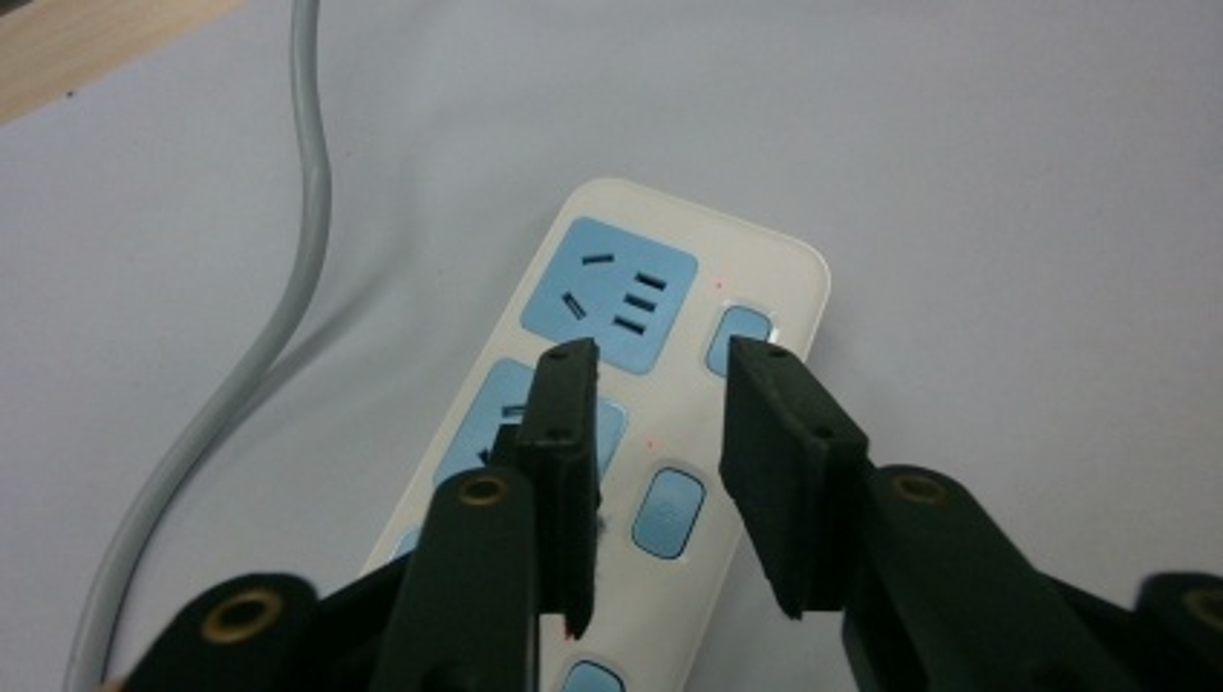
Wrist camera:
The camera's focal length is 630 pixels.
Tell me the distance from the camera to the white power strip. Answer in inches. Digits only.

6.0

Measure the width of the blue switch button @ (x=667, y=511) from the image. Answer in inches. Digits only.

0.4

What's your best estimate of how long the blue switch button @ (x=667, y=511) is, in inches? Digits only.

0.7

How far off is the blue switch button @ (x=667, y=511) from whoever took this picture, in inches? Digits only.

5.2

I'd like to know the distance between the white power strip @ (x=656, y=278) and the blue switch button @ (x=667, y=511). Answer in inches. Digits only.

2.2

